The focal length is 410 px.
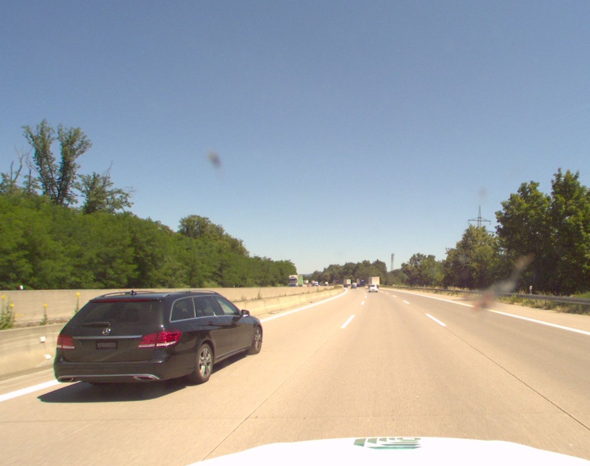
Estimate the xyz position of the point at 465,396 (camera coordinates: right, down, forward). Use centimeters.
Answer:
(225, 214, 497)

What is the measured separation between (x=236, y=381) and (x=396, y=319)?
468 inches

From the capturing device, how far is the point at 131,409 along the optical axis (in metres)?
5.10

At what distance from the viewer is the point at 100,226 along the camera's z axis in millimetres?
51148

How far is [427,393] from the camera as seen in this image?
5200 millimetres

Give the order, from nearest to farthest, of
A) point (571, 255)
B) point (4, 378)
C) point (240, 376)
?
point (4, 378) < point (240, 376) < point (571, 255)

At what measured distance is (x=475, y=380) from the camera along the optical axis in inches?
234

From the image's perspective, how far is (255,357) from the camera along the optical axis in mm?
9159

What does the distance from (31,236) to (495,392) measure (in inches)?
1654

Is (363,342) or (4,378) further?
(363,342)

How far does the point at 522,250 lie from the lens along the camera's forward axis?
3406 cm

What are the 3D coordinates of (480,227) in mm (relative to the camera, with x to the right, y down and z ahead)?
(28710, -998, 60101)

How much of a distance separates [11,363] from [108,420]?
1129mm

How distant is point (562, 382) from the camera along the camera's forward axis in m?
5.29

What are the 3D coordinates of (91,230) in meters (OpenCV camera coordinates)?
(-21.24, 0.12, 51.19)

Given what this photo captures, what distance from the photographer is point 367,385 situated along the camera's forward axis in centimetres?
592

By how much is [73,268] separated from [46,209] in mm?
7908

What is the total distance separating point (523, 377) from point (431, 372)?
150 centimetres

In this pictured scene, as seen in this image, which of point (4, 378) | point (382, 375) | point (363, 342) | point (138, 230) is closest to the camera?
point (4, 378)

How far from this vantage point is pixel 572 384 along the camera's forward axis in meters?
5.11

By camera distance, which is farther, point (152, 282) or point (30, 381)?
point (152, 282)

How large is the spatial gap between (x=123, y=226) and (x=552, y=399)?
54220 mm

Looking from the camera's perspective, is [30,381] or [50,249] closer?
[30,381]
